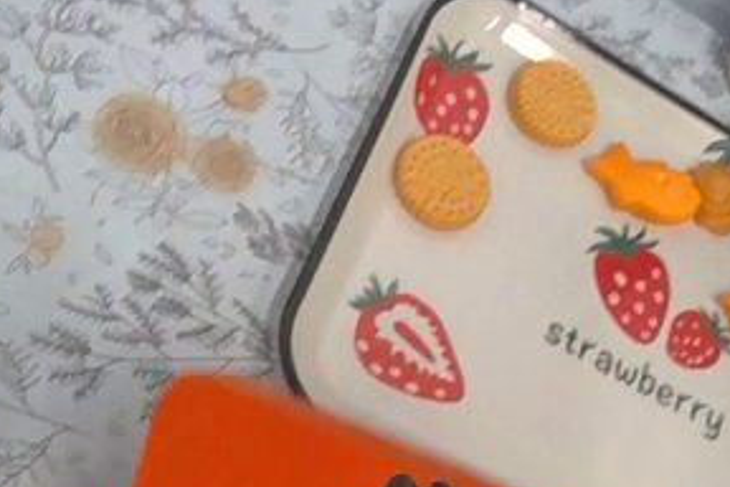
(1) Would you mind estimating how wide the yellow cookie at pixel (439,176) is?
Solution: 4.9 centimeters
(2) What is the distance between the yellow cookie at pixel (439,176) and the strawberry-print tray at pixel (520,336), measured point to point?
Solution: 8.7 centimeters
